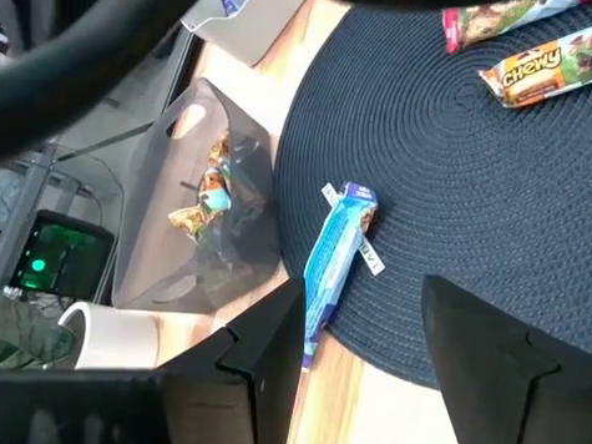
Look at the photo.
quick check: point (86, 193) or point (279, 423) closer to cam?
Point (279, 423)
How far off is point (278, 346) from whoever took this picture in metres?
0.074 m
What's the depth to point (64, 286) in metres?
2.558 m
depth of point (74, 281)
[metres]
2.586 m
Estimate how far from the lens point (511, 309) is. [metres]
0.209 m
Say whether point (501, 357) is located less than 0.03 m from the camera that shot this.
No
